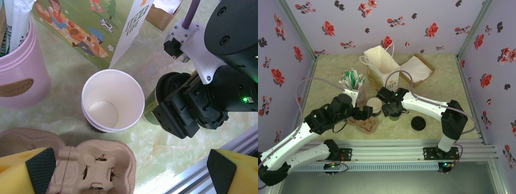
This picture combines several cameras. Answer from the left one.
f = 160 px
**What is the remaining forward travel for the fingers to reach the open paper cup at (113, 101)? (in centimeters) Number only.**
20.0

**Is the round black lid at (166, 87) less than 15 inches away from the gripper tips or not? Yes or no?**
yes

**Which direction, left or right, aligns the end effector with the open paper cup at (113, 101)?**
left

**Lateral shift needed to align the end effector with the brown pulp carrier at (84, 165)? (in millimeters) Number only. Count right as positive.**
-77

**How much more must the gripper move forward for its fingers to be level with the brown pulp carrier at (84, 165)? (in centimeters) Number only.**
10.5

